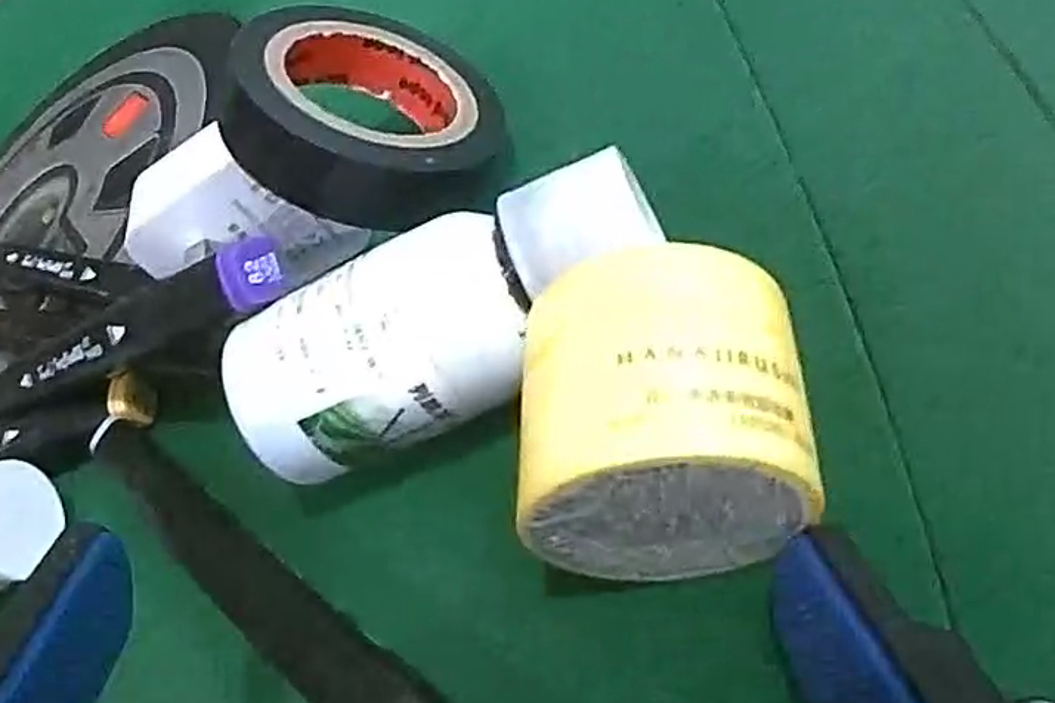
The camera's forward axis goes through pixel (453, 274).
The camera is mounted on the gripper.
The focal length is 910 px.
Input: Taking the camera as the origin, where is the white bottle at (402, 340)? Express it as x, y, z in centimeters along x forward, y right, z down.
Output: (14.6, -0.8, 1.0)
